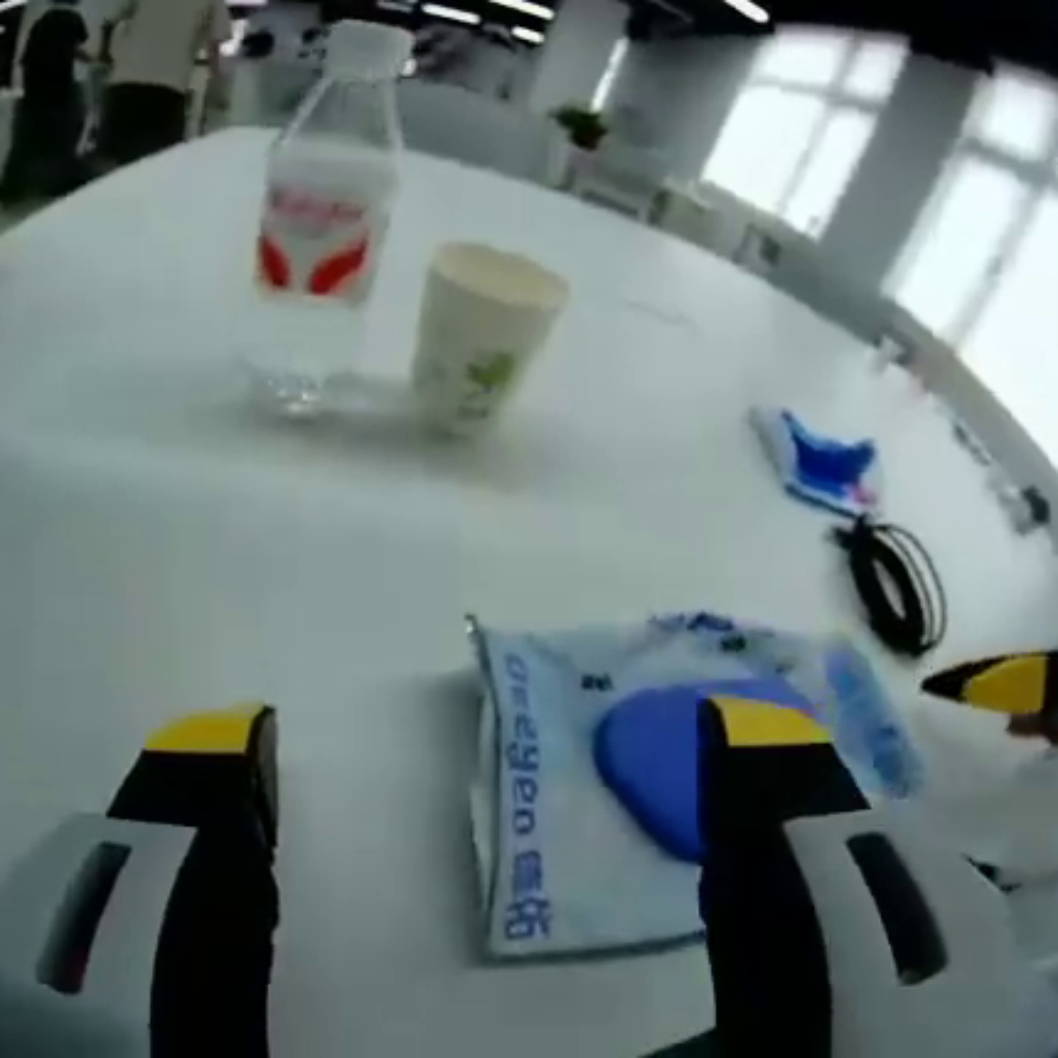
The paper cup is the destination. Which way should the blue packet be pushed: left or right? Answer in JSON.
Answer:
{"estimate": "left"}
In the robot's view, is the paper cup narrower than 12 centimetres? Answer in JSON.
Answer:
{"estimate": true}
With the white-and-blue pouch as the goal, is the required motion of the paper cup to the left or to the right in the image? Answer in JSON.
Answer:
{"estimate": "right"}
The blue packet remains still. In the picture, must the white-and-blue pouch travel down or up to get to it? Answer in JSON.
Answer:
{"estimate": "up"}
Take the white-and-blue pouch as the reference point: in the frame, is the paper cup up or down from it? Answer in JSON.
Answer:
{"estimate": "up"}
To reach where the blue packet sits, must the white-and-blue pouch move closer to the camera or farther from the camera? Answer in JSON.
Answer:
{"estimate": "farther"}
